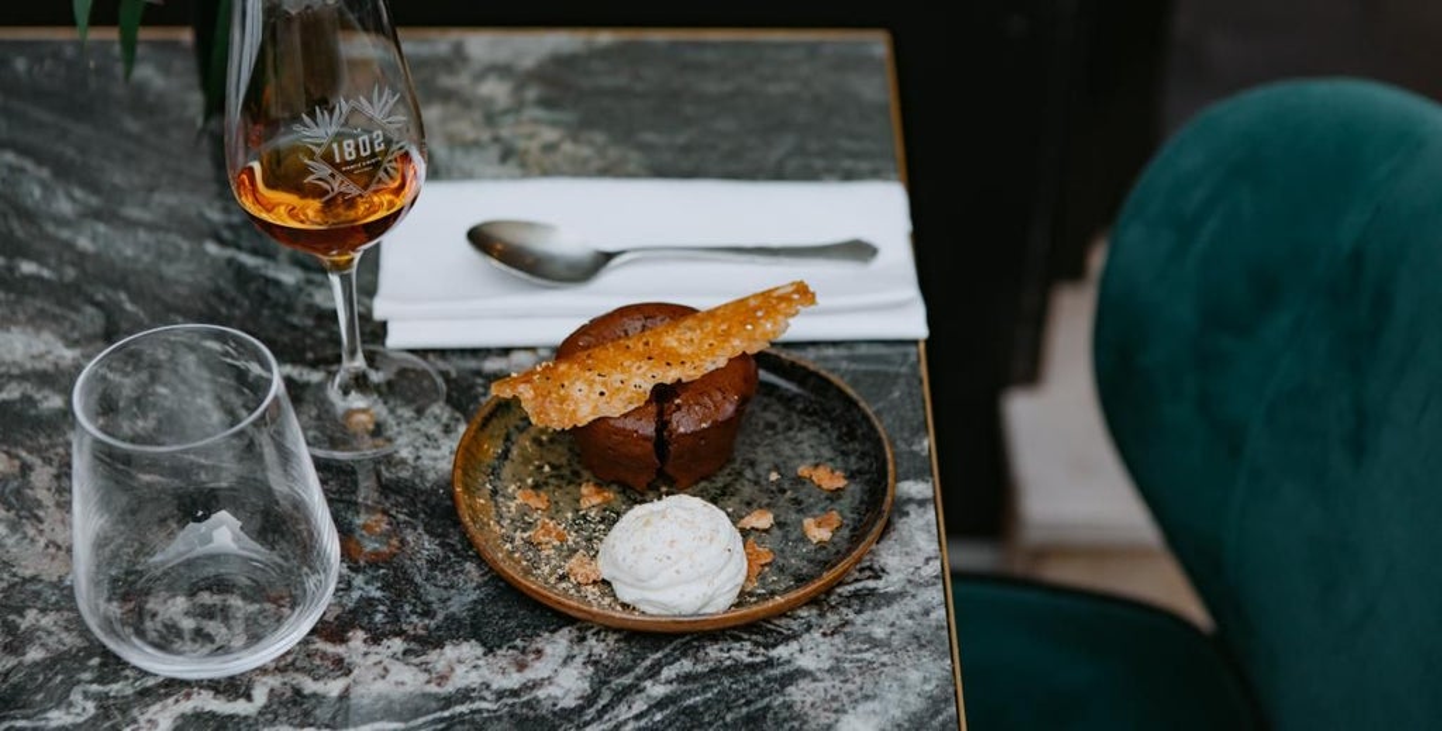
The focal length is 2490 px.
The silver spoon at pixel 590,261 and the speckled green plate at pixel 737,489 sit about 154 millimeters from each other.
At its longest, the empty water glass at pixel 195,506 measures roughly 125 millimeters.
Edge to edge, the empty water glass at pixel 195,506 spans 89 millimeters.
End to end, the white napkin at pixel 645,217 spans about 229 millimeters.
